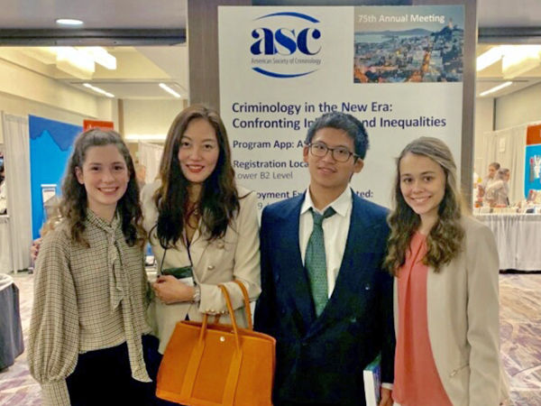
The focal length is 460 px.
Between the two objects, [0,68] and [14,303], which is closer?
[14,303]

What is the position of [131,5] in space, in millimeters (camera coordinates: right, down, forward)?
(-852, -1205, 2824)

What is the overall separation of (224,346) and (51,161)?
279 inches

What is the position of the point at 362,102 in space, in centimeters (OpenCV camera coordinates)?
(50, -55, 255)

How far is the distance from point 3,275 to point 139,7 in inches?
111

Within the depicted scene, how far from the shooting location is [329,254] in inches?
61.6

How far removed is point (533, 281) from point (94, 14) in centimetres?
679

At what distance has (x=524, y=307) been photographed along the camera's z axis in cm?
563

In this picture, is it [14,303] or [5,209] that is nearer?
[14,303]

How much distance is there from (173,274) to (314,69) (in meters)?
1.47

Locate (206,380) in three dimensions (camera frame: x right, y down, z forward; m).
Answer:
(-0.21, 0.57, 1.49)

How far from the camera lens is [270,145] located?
2.55 m

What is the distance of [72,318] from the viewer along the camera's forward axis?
1474 millimetres

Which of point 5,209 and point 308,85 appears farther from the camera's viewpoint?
point 5,209

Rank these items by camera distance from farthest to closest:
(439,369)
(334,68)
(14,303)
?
1. (14,303)
2. (334,68)
3. (439,369)

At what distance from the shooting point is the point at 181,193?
5.37 ft

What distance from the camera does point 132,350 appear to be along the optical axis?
5.07ft

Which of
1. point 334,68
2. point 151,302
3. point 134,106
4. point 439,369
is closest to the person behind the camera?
point 439,369

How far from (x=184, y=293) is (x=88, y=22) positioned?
2.43 meters

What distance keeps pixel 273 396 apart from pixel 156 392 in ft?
1.30

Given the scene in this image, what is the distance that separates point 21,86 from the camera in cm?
829

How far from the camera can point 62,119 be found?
10.3 m

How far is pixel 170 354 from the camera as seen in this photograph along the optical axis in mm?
1524
